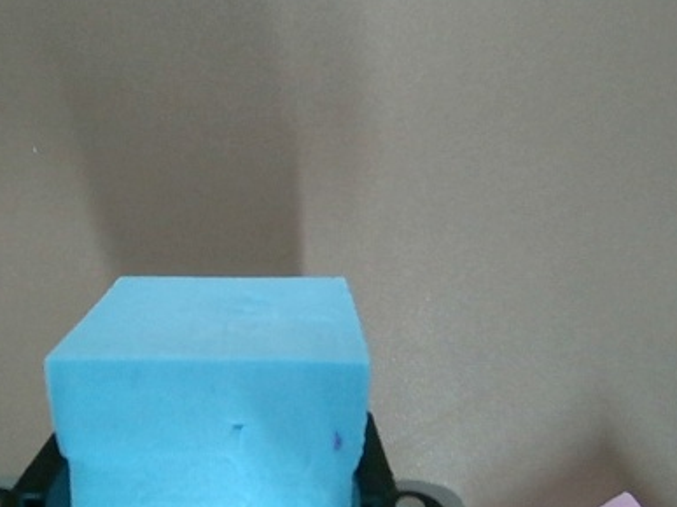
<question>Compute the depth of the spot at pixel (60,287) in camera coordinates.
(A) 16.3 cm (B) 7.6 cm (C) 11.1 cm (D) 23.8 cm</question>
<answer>D</answer>
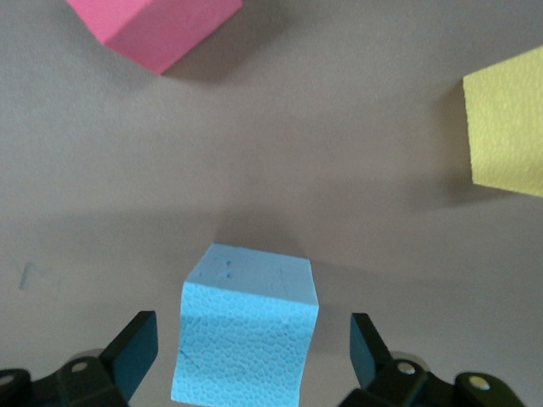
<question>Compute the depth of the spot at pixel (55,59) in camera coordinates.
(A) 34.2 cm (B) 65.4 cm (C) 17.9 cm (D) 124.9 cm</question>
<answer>C</answer>
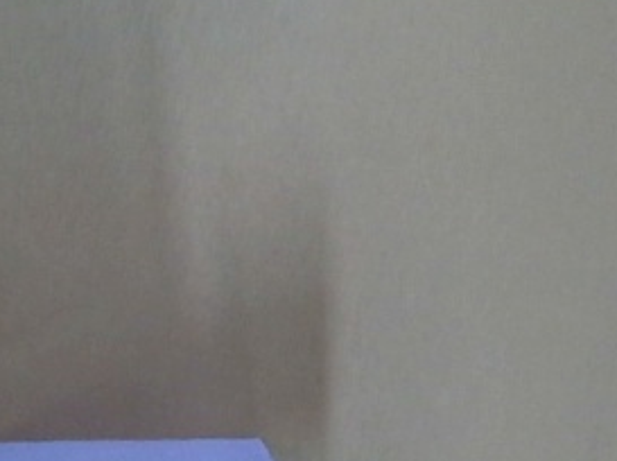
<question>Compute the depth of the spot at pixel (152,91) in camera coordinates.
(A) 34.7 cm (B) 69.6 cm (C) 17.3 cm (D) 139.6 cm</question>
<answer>C</answer>
